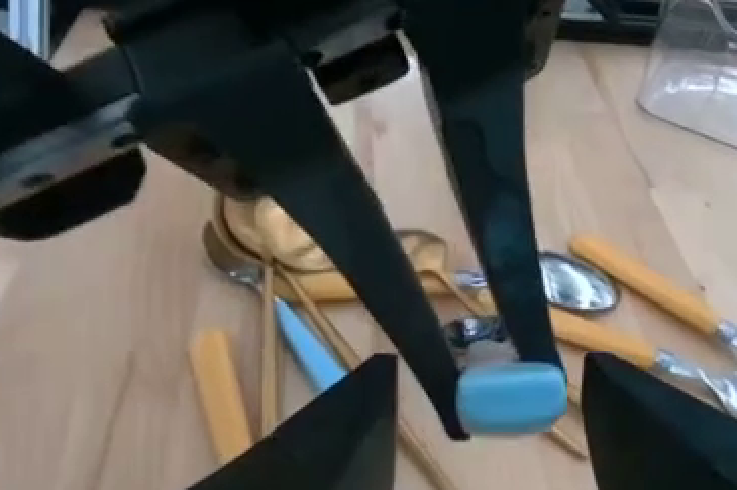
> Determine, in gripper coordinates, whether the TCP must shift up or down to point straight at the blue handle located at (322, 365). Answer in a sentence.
In the gripper frame, the vertical direction toward the blue handle located at (322, 365) is down.
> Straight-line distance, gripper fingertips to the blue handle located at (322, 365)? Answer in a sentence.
The blue handle located at (322, 365) lies roughly 20.2 cm from the fingertips.
